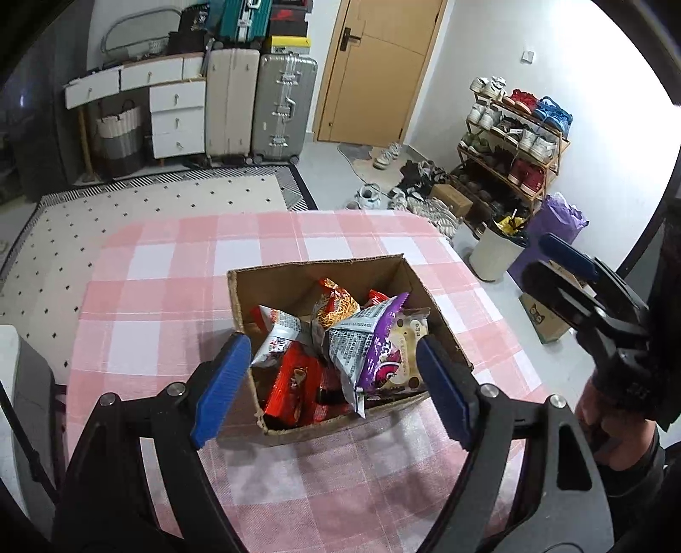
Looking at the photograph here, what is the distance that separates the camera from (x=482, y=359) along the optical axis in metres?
0.374

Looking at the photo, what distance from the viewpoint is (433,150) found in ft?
9.003

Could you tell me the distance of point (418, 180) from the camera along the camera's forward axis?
2.299 meters

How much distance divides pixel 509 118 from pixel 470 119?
377 mm

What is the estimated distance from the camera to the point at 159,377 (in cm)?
30.3

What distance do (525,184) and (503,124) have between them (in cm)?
58.1

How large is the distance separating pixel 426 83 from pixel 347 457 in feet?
11.421

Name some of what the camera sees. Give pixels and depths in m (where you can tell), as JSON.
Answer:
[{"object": "pink-and-white checked tablecloth", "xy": [140, 323], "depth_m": 0.349}, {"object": "orange noodle packet", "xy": [336, 303]}, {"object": "purple foil bag", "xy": [379, 339]}, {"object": "red wrapper", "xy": [293, 387]}, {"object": "open brown cardboard box", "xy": [297, 280], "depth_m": 0.325}]

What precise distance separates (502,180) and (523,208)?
31.3cm

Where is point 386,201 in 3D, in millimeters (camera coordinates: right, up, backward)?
(393, 553, -1957)

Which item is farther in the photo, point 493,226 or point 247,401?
point 493,226

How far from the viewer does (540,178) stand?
153.1 cm

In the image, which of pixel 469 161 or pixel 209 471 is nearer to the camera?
pixel 209 471

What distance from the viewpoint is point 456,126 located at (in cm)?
231.4

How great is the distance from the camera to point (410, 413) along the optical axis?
0.334 meters

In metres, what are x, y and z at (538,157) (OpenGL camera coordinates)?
(1.563, 0.894, -1.431)

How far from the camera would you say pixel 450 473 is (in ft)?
0.888

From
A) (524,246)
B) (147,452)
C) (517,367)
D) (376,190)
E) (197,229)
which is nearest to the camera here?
(147,452)
